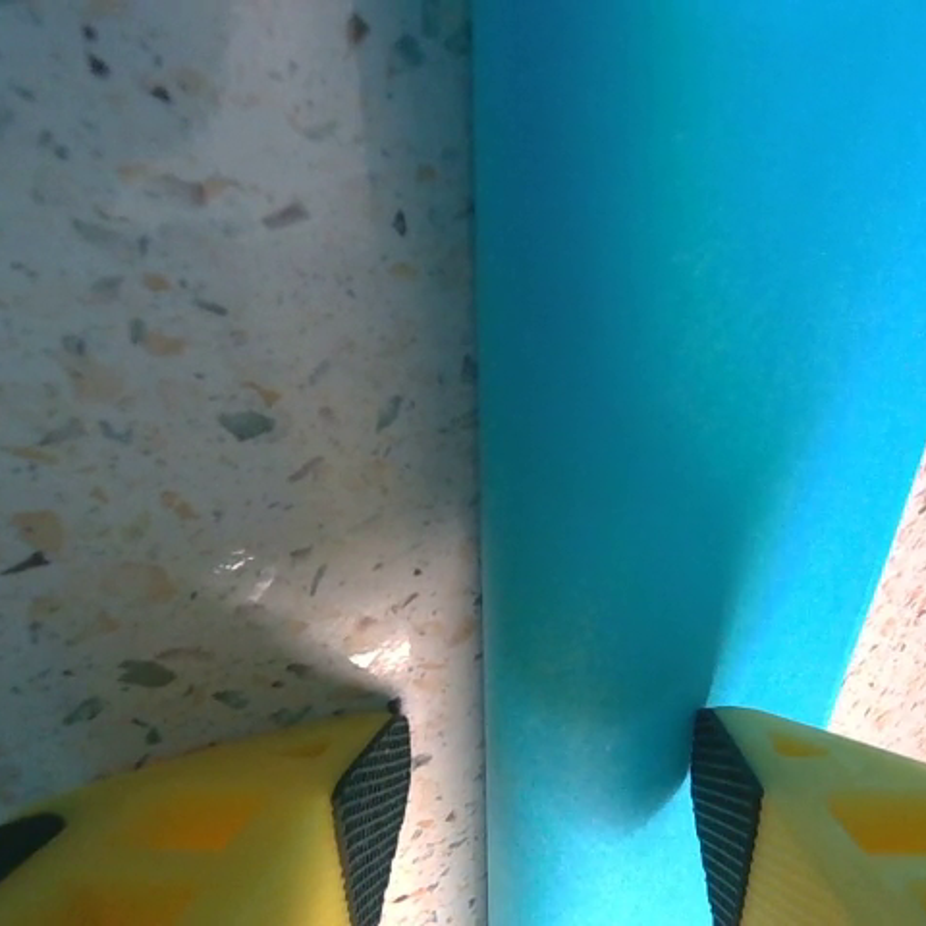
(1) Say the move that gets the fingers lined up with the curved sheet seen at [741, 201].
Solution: right: 0.016 meters; up: 0.064 meters
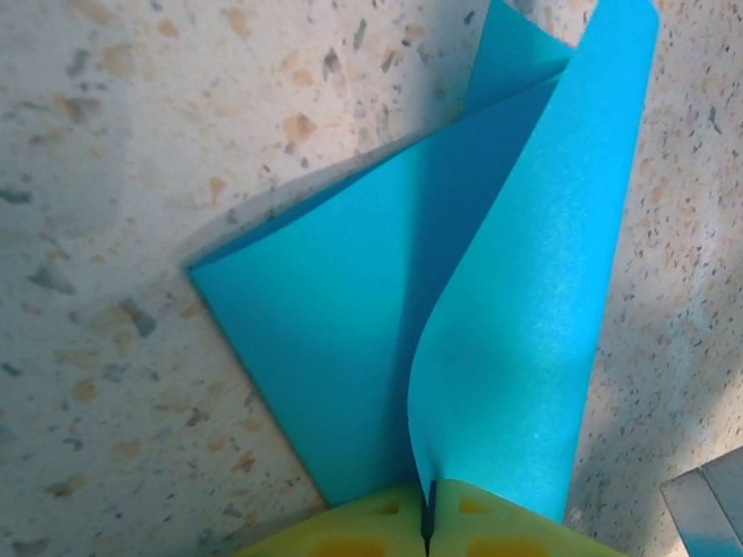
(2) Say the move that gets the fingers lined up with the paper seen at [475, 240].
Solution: right: 0.007 meters; up: 0.048 meters
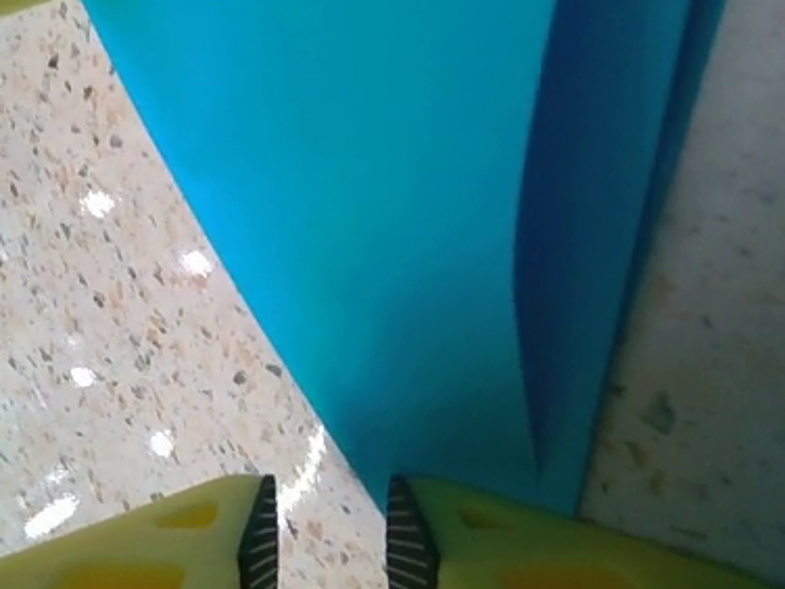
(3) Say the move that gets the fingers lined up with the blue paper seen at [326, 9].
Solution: left: 0.001 meters; up: 0.055 meters
